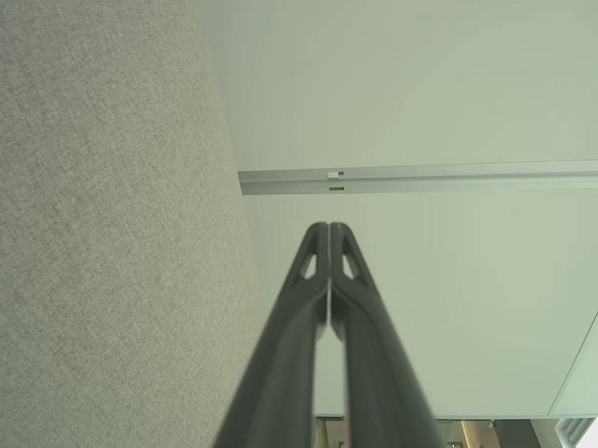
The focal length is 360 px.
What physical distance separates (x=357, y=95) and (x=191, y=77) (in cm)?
45.3

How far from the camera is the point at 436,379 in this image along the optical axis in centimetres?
112.9

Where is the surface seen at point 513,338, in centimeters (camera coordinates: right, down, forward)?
(64.2, 34.4, 101.7)

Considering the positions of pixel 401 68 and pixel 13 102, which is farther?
pixel 401 68

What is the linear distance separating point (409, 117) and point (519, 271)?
0.54 metres

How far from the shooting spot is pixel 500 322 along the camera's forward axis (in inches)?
39.29

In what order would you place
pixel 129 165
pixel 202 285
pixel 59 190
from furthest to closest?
1. pixel 202 285
2. pixel 129 165
3. pixel 59 190

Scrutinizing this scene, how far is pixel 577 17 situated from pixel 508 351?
0.91 meters

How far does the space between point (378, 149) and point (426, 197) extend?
0.564ft

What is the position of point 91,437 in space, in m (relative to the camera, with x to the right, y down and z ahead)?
(-0.119, 0.123, 0.205)

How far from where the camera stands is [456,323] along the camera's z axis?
1038mm

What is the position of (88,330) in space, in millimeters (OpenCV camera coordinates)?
(-117, 59, 201)

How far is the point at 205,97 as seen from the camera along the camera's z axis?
1.160 ft

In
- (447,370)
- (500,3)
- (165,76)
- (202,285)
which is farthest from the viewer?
(447,370)

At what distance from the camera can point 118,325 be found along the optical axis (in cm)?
22.5

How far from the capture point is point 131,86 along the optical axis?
0.23 metres

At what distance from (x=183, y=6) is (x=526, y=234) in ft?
2.90

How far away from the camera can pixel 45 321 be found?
176 millimetres

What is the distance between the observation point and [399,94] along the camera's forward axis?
27.10 inches

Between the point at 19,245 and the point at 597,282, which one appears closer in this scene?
the point at 19,245

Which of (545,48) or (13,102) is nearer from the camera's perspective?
(13,102)

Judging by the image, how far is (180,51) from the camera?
304 mm

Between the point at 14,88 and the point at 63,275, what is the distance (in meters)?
0.09
